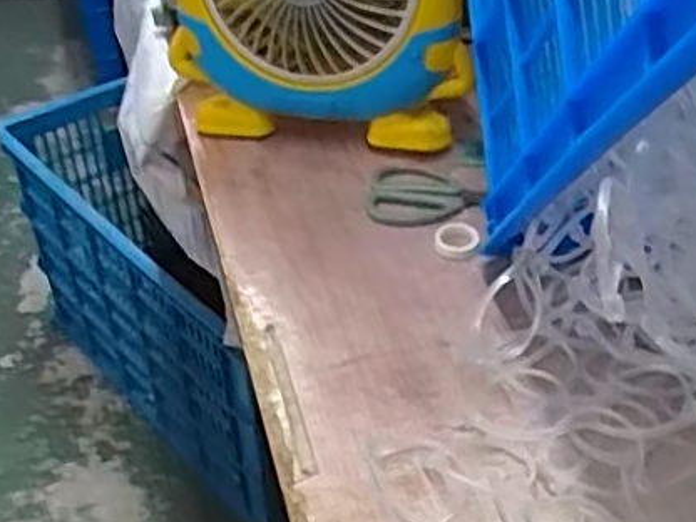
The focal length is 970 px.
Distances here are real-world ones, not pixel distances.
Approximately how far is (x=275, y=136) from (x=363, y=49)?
0.114 metres

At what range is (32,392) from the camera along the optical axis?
1.682 m

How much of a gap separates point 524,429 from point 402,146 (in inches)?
13.61

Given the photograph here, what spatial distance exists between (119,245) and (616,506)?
0.987m

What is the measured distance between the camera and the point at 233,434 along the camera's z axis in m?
1.365

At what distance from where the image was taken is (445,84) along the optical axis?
0.840 metres

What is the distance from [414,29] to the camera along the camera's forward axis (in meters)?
0.798

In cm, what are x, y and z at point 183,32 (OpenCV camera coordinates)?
(-14.5, -20.2, 86.4)

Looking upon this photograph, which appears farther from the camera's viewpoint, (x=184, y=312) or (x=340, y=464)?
(x=184, y=312)

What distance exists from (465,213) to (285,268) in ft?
0.528

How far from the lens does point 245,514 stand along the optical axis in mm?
1396

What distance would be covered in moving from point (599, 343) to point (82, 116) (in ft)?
4.333

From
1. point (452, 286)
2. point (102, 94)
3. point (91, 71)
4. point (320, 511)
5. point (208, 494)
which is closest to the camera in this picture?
point (320, 511)

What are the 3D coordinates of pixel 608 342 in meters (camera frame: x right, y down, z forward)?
(0.173, 0.054, 0.630)

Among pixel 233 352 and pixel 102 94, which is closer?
pixel 233 352

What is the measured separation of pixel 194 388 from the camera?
141.9 centimetres

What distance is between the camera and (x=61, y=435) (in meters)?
1.619

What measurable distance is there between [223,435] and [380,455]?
821 millimetres

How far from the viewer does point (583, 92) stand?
46.0cm

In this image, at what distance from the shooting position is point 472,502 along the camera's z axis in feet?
1.821

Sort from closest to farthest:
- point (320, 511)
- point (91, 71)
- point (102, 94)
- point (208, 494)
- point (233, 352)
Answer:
point (320, 511)
point (233, 352)
point (208, 494)
point (102, 94)
point (91, 71)

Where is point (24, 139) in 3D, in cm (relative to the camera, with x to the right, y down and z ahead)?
(-52.8, -19.9, 161.7)

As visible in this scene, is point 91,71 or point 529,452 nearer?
point 529,452
